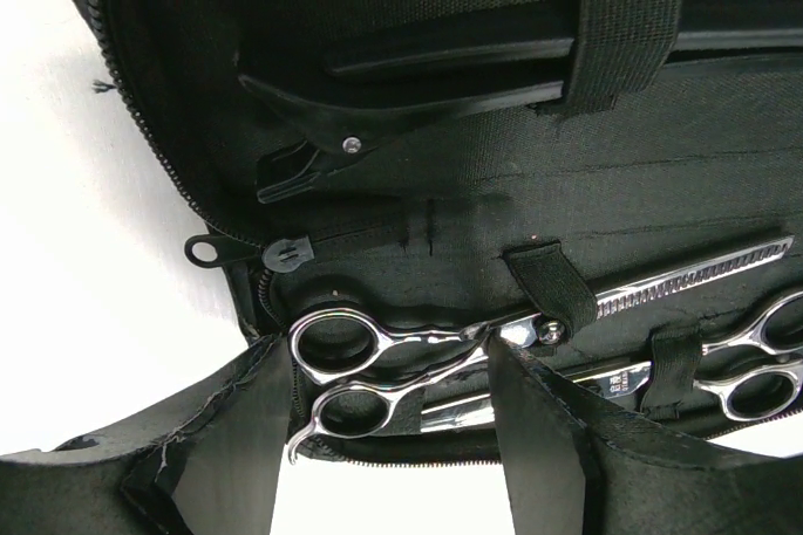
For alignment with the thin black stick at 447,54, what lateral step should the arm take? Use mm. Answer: right 12 millimetres
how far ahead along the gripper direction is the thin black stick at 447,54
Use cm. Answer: roughly 1.1 centimetres
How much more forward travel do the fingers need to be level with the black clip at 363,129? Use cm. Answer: roughly 0.7 centimetres
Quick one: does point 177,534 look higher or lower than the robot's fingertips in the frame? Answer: lower
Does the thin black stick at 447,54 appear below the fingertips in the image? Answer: no
